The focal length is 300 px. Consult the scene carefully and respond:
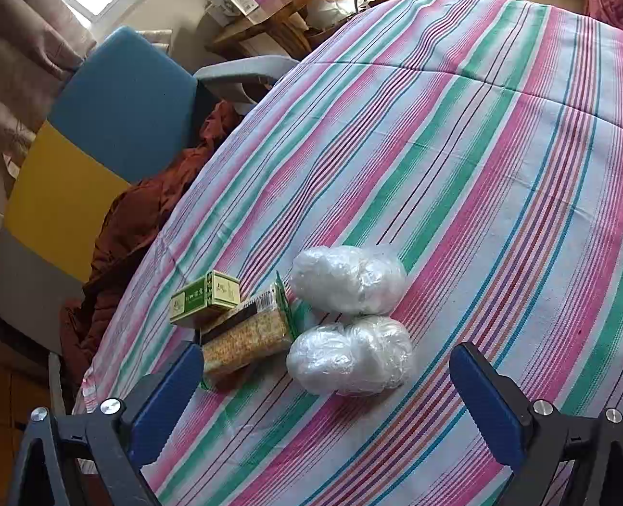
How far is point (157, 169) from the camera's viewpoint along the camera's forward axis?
0.80m

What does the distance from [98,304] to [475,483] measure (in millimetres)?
637

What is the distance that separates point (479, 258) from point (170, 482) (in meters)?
0.35

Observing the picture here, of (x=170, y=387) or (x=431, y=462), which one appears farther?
(x=431, y=462)

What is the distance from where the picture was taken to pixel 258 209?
28.8cm

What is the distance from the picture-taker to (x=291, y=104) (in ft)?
1.14

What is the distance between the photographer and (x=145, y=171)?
0.79 metres

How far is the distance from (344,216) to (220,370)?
155 millimetres

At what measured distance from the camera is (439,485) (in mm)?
114

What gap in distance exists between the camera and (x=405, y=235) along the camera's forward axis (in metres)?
0.20

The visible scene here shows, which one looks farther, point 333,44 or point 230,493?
point 333,44

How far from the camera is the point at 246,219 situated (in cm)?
29.8

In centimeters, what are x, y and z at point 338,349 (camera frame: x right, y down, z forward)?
(1.4, 5.1, 14.9)

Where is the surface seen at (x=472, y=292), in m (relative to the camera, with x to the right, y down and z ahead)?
(0.093, 0.023, 0.154)

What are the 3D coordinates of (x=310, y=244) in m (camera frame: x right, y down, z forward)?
(-0.001, -0.007, 0.235)

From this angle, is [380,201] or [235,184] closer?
[380,201]

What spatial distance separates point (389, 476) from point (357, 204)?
19.5 cm

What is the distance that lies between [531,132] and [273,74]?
0.47 m

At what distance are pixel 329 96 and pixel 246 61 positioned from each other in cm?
41.4

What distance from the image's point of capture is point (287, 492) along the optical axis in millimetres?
158

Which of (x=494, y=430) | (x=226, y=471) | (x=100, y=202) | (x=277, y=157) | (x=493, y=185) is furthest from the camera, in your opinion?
(x=100, y=202)

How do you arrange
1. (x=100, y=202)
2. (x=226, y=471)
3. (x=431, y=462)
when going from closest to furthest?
(x=431, y=462), (x=226, y=471), (x=100, y=202)

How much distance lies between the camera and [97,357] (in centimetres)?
39.8
